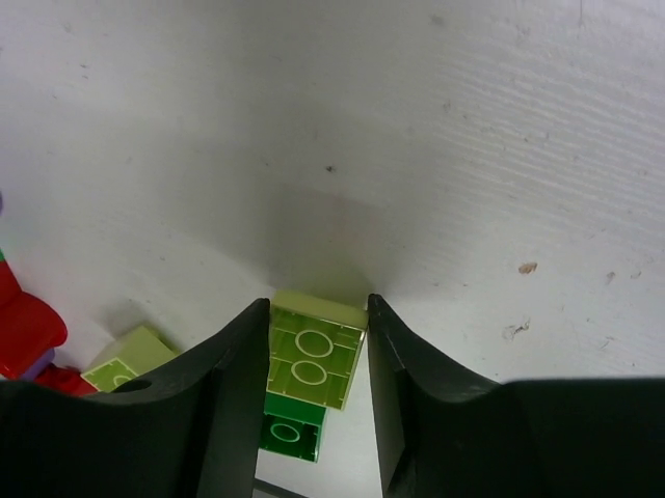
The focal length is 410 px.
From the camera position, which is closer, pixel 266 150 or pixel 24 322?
pixel 266 150

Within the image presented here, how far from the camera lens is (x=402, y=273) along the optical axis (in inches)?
5.61

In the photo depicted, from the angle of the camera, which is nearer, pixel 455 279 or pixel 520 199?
pixel 520 199

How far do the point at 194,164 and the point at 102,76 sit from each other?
0.121 feet

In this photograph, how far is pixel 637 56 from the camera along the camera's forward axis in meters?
0.094

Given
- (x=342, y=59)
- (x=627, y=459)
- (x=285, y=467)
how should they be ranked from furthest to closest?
(x=285, y=467) → (x=342, y=59) → (x=627, y=459)

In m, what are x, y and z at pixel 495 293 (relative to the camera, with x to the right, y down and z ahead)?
(0.055, 0.014, 0.139)

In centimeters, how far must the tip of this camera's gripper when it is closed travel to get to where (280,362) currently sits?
2.8

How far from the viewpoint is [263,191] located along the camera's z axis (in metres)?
0.135

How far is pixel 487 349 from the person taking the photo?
15.4 centimetres

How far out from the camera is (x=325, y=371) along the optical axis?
0.494ft

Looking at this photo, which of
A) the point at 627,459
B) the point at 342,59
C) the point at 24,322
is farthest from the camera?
the point at 24,322

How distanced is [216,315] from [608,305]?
14.6 centimetres

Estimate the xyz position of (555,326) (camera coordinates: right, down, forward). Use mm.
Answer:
(77, 26, 142)

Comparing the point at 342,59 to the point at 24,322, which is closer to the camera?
the point at 342,59

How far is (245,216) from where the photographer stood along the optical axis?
14.3 centimetres

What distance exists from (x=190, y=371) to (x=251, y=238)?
7.2 cm

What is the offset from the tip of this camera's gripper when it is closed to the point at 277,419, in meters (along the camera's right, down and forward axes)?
(-0.019, 0.052, 0.025)

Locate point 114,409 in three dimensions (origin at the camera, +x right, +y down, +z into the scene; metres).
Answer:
(-0.024, 0.017, 0.044)

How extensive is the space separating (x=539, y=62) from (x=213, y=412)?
10.6cm

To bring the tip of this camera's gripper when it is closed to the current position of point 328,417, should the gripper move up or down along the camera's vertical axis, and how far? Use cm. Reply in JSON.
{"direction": "down", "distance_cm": 6.2}

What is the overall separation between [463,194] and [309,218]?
1.97 inches

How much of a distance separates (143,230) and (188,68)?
0.067 meters

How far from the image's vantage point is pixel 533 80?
101 millimetres

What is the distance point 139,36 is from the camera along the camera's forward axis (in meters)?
0.115

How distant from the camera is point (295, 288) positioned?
0.157 meters

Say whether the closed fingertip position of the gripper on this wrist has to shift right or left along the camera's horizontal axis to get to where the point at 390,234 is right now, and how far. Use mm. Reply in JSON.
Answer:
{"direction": "right", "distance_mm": 23}
